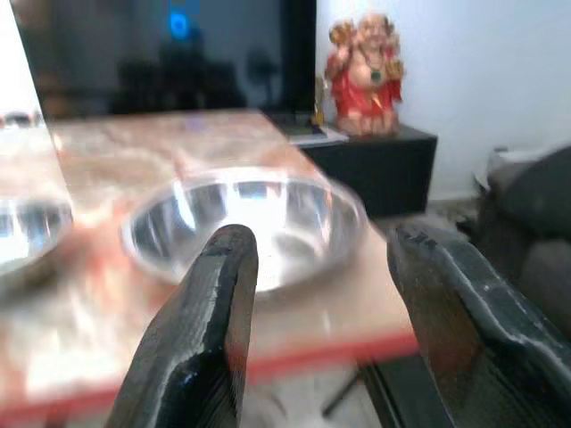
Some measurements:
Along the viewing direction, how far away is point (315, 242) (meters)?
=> I'd estimate 0.280 m.
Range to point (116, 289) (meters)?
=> Approximately 0.254 m.
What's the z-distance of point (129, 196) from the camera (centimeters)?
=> Around 40.6 cm.
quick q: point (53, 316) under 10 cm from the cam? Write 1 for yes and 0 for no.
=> 0
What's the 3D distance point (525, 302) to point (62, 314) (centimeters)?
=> About 25.6 cm, straight-line.
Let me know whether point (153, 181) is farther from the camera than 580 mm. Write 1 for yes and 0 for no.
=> 0
